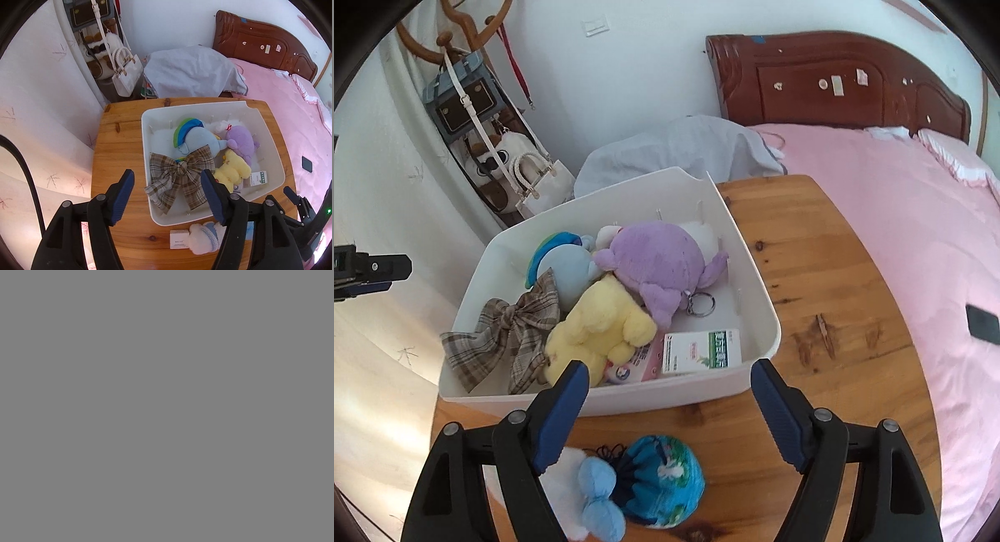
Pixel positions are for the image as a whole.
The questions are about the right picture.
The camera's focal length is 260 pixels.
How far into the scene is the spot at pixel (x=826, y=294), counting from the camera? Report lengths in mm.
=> Maybe 226 mm.
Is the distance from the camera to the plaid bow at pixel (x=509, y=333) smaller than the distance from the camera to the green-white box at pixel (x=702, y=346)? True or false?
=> False.
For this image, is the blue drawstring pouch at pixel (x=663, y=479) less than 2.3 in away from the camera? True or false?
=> False.
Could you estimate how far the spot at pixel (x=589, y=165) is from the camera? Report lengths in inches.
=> 24.6 in, roughly.
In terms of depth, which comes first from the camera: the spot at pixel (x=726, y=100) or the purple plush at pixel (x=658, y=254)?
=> Going with the purple plush at pixel (x=658, y=254).
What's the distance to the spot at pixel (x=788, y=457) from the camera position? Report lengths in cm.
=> 6.4 cm, roughly.
